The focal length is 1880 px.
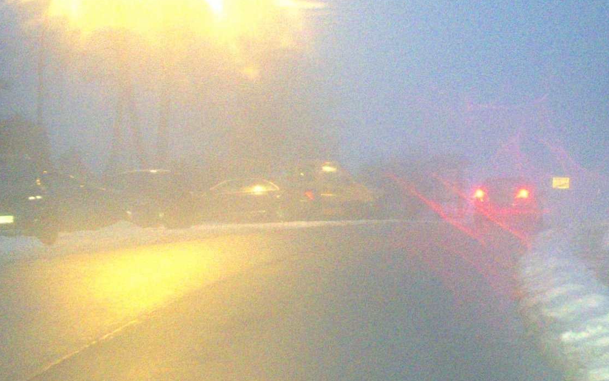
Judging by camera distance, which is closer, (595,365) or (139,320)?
(595,365)

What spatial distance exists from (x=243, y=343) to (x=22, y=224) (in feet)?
58.3

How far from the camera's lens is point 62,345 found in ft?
47.4

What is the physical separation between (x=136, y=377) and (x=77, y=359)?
1265 millimetres

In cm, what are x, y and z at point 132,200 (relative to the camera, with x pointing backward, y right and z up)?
(-3883, -355, -21)

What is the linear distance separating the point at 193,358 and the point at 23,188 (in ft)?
60.7

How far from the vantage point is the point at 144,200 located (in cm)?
3881

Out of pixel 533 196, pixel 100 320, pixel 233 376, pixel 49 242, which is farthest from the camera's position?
pixel 533 196

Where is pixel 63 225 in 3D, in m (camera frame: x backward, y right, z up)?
(-31.95, -4.09, -0.60)

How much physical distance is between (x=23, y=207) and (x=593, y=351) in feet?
64.8

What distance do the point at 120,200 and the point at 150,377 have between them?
87.0 ft

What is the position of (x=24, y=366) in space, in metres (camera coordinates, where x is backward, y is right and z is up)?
(-12.95, -1.92, -1.20)

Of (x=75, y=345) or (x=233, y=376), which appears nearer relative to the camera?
(x=233, y=376)

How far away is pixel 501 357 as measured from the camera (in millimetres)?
13752

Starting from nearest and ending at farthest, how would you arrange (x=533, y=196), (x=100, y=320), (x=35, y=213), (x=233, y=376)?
(x=233, y=376) → (x=100, y=320) → (x=35, y=213) → (x=533, y=196)

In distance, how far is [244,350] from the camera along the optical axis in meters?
14.1

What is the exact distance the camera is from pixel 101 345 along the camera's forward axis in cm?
1425

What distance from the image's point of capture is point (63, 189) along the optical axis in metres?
32.1

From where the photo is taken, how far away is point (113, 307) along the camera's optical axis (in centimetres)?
1765

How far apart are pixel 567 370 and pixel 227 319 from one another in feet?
13.6

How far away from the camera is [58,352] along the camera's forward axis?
14020 millimetres

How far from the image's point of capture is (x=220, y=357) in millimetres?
13406

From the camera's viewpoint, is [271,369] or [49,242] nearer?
[271,369]
